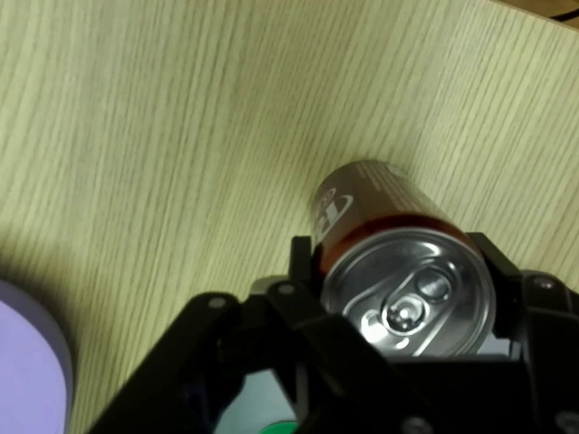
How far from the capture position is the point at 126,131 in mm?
220

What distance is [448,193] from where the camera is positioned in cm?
22.5

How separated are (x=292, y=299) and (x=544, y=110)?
0.171 m

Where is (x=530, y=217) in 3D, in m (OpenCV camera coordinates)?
(0.127, 0.000, 0.228)

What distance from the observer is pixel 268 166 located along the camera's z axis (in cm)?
22.3

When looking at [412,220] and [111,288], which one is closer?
[412,220]

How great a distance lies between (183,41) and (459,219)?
16.2 centimetres

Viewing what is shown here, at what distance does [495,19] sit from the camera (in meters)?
0.199

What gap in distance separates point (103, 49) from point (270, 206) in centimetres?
10.7

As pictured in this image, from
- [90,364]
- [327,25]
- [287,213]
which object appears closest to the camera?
[327,25]

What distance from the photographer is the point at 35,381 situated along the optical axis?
0.262 metres

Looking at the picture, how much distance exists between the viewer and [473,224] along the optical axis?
0.755 ft

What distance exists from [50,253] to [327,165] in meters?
0.154

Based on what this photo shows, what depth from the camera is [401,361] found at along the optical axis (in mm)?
98

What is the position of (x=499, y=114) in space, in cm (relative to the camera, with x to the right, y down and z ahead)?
(10.3, -5.0, 21.2)

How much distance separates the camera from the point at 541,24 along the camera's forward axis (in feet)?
0.654

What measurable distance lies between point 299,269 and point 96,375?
0.186 meters

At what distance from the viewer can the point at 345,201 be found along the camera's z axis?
16.0 centimetres

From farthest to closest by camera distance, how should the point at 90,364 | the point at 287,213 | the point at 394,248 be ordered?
the point at 90,364, the point at 287,213, the point at 394,248

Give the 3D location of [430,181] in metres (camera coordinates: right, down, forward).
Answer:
(0.072, -0.018, 0.224)

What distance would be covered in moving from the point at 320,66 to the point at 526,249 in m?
0.145

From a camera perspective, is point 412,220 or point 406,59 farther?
point 406,59

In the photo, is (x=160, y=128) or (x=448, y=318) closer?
(x=448, y=318)
